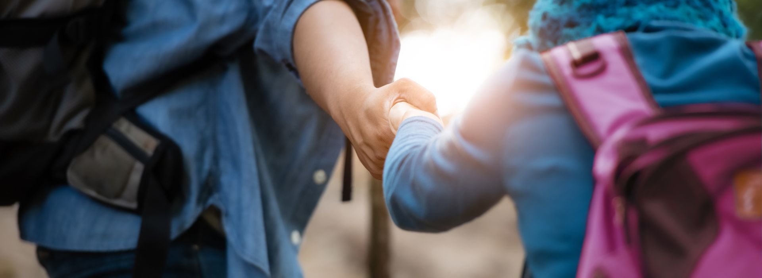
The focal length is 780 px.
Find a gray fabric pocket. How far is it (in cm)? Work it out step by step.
Position in the image: (114, 165)
Edges: (87, 195), (144, 131)
Apparent size = √((144 - 87)² + (195 - 131)²) = 86 px
Real size ≈ 10.6 cm
Depth = focal length · real size / apparent size = 780 · 10.6 / 86 = 96.1 cm
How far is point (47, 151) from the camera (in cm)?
97.2
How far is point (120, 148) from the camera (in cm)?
97.2
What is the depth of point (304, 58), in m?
0.95
